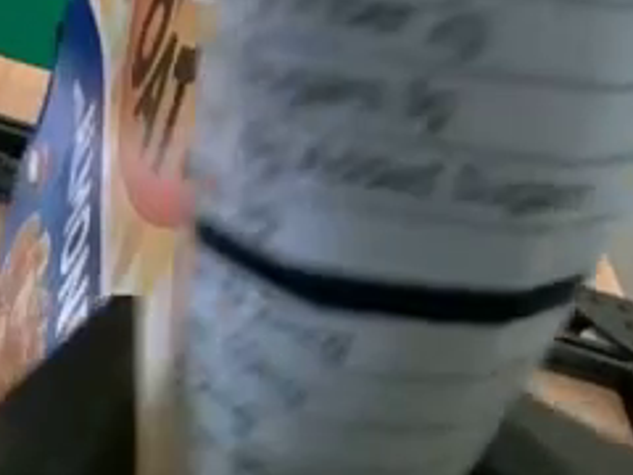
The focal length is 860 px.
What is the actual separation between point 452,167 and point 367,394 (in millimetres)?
18

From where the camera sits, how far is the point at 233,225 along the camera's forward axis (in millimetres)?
57

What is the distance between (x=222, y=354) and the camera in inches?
2.42

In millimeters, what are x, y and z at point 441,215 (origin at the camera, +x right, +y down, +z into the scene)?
(7, -1, 54)

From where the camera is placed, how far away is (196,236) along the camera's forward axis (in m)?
0.06

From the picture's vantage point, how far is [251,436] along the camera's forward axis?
0.209ft

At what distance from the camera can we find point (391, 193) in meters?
0.05

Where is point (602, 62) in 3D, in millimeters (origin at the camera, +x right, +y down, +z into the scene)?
(15, -10, 50)

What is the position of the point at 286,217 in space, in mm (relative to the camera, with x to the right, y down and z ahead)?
(-2, -1, 55)

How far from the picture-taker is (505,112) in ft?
0.17

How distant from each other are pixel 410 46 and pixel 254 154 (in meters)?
0.01

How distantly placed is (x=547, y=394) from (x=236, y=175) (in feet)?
1.84

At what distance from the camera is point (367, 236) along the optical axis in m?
0.05

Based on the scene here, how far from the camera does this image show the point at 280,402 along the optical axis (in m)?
0.06

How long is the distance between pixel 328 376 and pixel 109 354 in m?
0.03

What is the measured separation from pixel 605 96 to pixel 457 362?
2.0cm

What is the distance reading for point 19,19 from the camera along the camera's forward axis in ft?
5.64

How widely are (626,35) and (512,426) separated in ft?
0.12
